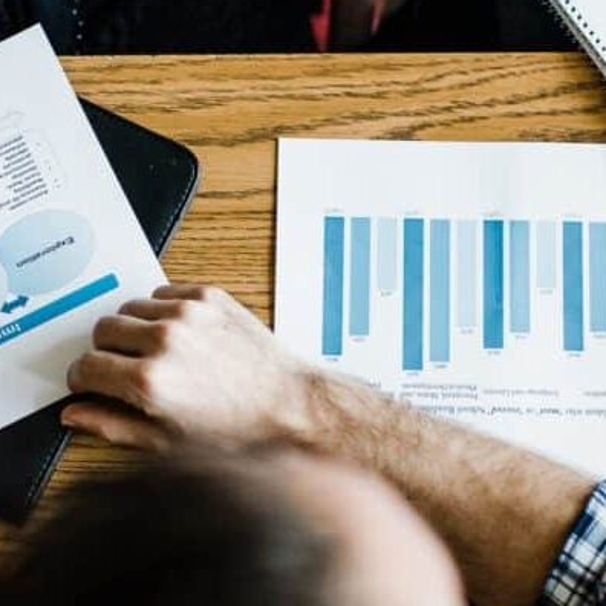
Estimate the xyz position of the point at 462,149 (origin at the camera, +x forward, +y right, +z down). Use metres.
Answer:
(1.04, 0.12, -0.11)

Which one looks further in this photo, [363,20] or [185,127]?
[363,20]

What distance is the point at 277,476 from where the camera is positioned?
696 mm

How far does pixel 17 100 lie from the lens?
3.42 feet

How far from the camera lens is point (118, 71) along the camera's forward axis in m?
1.06

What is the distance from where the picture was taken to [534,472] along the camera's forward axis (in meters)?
0.97

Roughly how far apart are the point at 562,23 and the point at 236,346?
34cm

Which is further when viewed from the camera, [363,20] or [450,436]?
[363,20]

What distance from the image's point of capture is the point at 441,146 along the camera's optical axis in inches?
41.1

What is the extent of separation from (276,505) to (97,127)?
1.48 feet

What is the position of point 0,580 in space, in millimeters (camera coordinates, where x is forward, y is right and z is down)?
(686, -144, 132)

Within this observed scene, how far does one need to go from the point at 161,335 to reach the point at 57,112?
19 centimetres

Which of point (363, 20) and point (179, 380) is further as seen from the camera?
point (363, 20)

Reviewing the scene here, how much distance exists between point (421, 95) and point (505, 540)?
1.07 ft

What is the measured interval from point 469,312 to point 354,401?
0.11 meters

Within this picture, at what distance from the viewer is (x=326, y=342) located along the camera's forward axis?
1024 mm

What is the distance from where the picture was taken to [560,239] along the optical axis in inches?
40.6

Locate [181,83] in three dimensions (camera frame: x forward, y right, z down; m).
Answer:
(1.06, -0.09, -0.16)

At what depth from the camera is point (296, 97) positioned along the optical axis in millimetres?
1050

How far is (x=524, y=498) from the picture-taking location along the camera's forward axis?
0.96 m

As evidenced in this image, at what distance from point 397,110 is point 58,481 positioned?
1.18 ft
